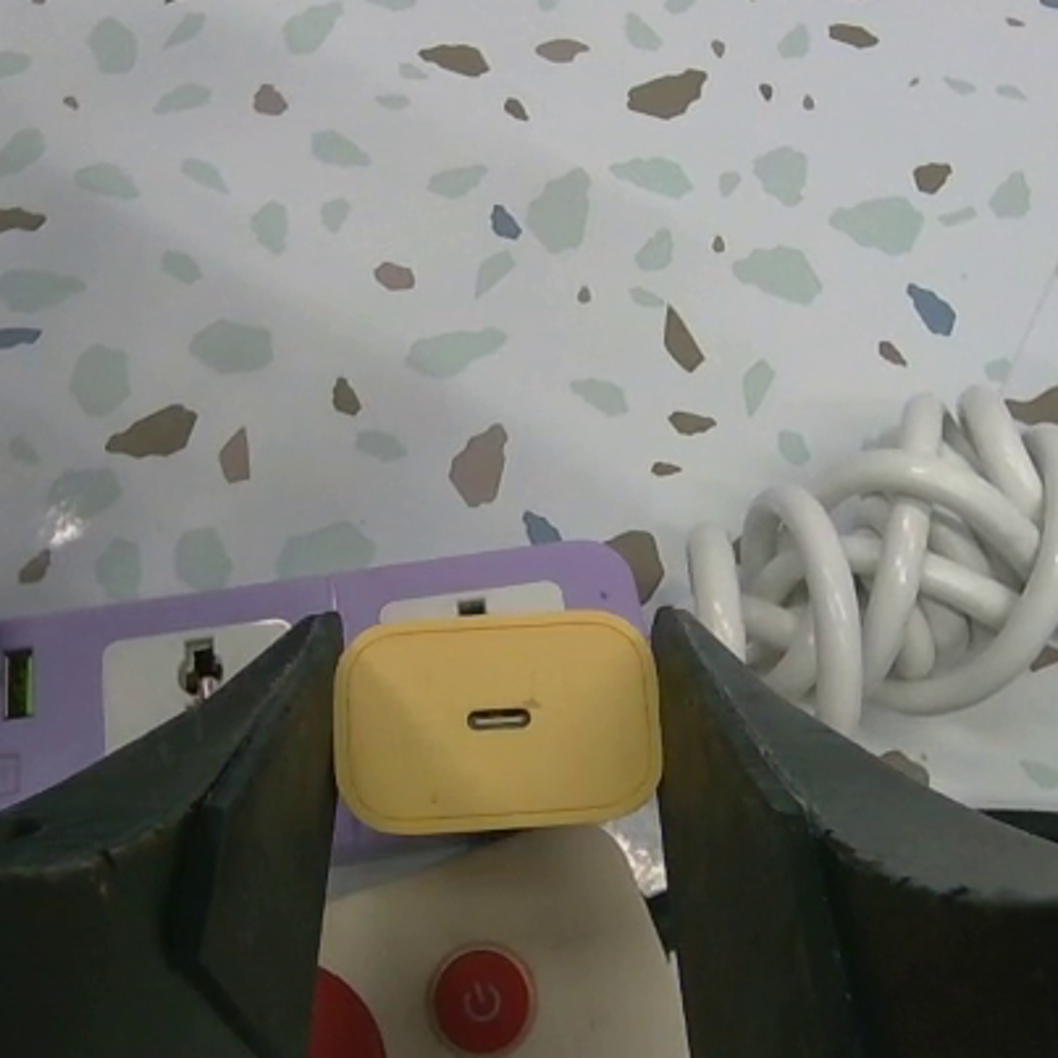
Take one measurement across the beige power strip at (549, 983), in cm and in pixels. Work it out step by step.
True size ~ 4.6 cm
Endpoints: (385, 1044), (656, 945)
Size in the image = sqrt((656 - 385)**2 + (1044 - 945)**2) = 289 px
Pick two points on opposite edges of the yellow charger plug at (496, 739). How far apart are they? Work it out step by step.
True size ~ 2.7 cm
Endpoints: (490, 619), (501, 828)
Size in the image = sqrt((501 - 490)**2 + (828 - 619)**2) = 209 px
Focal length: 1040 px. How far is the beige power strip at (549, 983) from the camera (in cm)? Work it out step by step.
Distance from the camera = focal length * true size / size in the image = 1040 * 4.6 / 289 = 16.6 cm
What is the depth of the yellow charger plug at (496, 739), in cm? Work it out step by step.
Distance from the camera = focal length * true size / size in the image = 1040 * 2.7 / 209 = 13.4 cm
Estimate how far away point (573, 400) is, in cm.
24.2
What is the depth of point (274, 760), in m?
0.10
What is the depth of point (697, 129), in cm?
27.6
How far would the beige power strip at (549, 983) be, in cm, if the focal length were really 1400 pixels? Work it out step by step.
Distance from the camera = focal length * true size / size in the image = 1400 * 4.6 / 289 = 22.3 cm
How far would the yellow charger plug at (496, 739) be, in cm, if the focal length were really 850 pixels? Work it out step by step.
Distance from the camera = focal length * true size / size in the image = 850 * 2.7 / 209 = 11.0 cm
